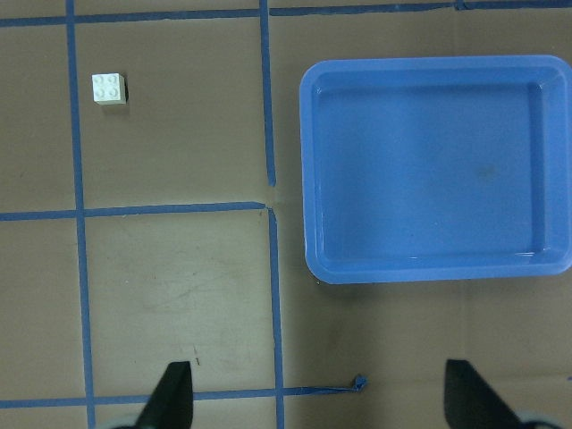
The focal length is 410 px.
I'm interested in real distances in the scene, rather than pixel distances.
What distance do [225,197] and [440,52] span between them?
12.92 inches

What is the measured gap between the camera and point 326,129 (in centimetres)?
52.2

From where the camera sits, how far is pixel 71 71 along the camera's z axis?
517 mm

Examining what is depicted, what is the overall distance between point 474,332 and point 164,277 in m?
0.403

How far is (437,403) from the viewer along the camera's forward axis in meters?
0.534

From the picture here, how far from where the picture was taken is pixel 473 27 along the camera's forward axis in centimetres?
52.2

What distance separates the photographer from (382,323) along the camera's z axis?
1.738 ft

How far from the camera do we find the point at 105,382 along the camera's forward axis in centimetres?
52.8

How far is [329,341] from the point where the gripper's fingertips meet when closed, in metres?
0.386

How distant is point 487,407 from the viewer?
0.377ft

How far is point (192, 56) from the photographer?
51.9 centimetres

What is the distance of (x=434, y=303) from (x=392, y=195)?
0.489 feet

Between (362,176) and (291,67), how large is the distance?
6.45 inches

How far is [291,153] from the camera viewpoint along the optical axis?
0.523m

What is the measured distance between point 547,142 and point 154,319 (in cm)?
54.7

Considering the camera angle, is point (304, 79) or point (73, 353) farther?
point (73, 353)

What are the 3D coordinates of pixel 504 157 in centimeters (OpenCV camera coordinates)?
(27.3, -7.2, 52.6)

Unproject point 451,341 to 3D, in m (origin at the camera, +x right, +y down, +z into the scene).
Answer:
(0.208, 0.165, 0.532)

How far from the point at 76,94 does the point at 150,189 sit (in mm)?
150

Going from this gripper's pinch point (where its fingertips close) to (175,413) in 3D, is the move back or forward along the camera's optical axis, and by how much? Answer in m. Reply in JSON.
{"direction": "back", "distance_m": 0.037}

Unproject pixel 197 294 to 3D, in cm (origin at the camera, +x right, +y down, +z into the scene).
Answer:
(-11.7, 10.3, 52.6)

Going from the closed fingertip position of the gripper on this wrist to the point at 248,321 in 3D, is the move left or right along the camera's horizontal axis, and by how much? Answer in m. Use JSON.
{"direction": "left", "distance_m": 0.065}

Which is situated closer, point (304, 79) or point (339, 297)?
point (304, 79)

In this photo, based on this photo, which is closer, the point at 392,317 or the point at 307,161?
the point at 307,161

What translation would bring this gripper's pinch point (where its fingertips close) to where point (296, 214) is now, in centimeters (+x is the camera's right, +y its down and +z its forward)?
(-0.4, -5.7, 36.5)
